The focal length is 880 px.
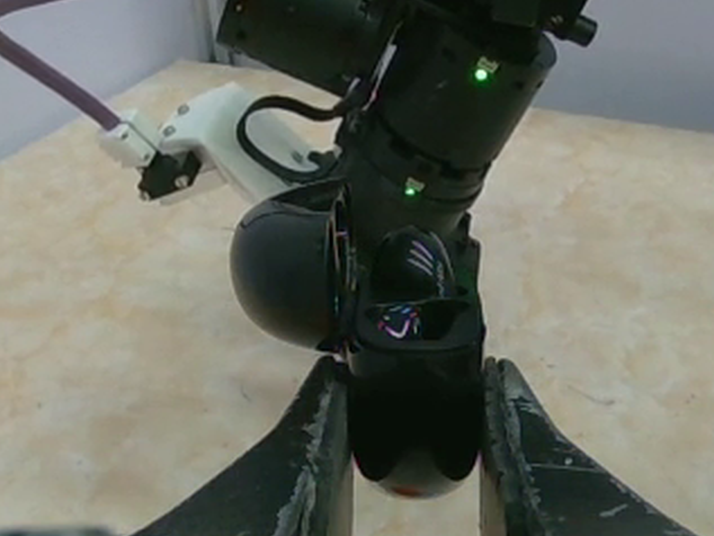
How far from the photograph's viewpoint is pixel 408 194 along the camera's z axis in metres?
0.35

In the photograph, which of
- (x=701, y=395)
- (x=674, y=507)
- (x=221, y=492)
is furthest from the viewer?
(x=701, y=395)

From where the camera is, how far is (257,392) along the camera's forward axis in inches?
18.63

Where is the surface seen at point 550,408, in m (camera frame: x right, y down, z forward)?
(0.100, 0.072, 0.447)

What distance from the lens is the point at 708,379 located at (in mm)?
457

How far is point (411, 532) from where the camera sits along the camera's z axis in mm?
388

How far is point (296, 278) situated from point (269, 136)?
0.882ft

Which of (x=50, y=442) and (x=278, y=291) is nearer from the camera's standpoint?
(x=278, y=291)

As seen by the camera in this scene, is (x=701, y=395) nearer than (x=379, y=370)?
No

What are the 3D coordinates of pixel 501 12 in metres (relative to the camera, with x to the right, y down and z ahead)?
(0.049, -0.086, 0.293)

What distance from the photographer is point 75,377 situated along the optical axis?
1.623ft

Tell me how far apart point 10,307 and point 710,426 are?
0.41m

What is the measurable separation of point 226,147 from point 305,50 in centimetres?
7.1

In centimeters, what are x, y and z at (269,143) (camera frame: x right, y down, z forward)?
(-3.7, -5.4, 38.4)

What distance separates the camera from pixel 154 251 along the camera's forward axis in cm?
60.0

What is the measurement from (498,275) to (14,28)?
456 millimetres

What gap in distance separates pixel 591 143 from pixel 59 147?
1.444ft

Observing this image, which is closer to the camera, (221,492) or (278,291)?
(221,492)

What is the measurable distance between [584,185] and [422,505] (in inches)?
12.88

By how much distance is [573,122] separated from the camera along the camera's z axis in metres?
0.74

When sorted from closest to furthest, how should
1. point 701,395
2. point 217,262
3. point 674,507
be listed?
1. point 674,507
2. point 701,395
3. point 217,262

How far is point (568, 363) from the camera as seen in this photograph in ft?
1.56

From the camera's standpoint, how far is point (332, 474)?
105 mm
